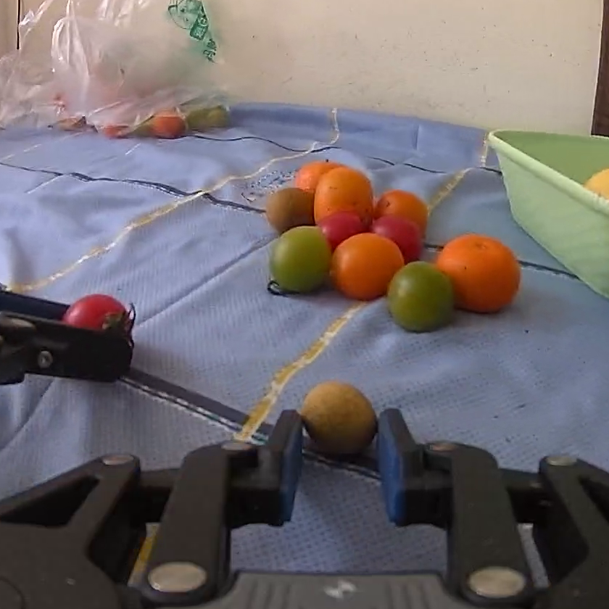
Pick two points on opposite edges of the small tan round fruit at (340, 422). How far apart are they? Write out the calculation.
Actual size ≈ 2.3 cm
Endpoints: (325, 382), (353, 456)
Size in pixels = √((353 − 325)² + (456 − 382)²) = 79 px
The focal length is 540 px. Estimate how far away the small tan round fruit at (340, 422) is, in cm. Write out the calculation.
Depth = focal length × actual size ÷ size in pixels = 540 × 2.3 ÷ 79 = 15.7 cm
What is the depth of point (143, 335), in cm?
22.4
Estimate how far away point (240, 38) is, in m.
0.582
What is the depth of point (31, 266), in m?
0.279
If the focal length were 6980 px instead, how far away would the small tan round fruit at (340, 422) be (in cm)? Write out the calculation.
Depth = focal length × actual size ÷ size in pixels = 6980 × 2.3 ÷ 79 = 203.2 cm
